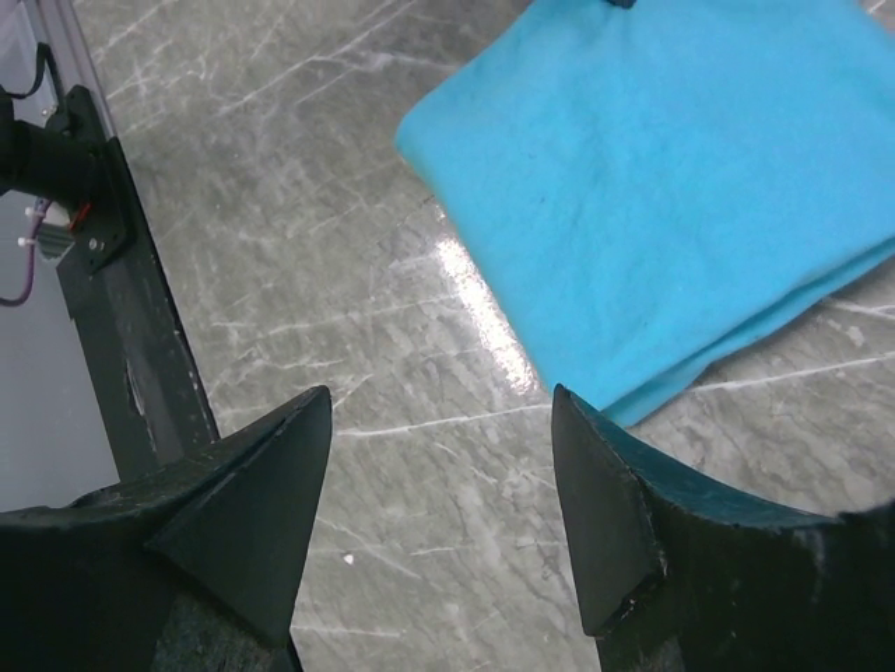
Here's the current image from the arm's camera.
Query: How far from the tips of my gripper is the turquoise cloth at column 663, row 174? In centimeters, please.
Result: around 19.8 cm
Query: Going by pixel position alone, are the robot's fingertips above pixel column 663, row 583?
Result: yes
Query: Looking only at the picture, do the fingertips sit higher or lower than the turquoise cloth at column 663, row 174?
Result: lower
